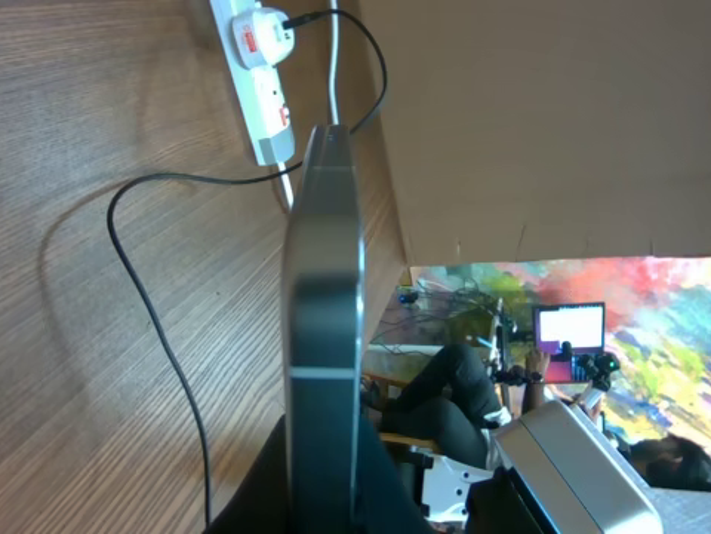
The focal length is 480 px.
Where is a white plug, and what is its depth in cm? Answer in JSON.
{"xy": [264, 42], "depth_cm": 44.2}
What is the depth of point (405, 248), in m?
1.02
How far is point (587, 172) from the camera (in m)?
0.80
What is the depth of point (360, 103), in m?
0.80
